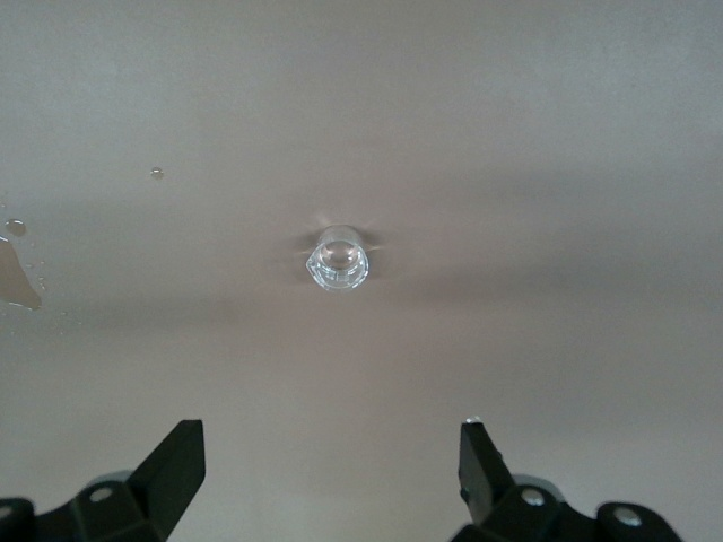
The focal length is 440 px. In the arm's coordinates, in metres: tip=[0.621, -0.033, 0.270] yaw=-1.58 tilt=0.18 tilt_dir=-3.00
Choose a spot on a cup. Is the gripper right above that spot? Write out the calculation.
Cup: at (337, 258)
Spot straight below the gripper: (341, 252)
Gap right in the image ~ -0.005 m
Gap up in the image ~ -0.006 m
Image right, in the arm's axes = (cos(yaw), sin(yaw)) = (cos(-1.58), sin(-1.58)) = (-0.009, -1.000)
Image up, in the arm's axes = (-sin(yaw), cos(yaw)) = (1.000, -0.009)
Move = gap right * image right + gap up * image up = -0.005 * (-0.009, -1.000) + (-0.006) * (1.000, -0.009) = (-0.006, 0.005) m
Target = tip + move = (0.621, -0.033) + (-0.006, 0.005) = (0.615, -0.028) m
Length of the move = sqrt((-0.006)**2 + 0.005**2) = 0.008 m
Lined up (within 0.02 m)? 0.008 < 0.02, so yes
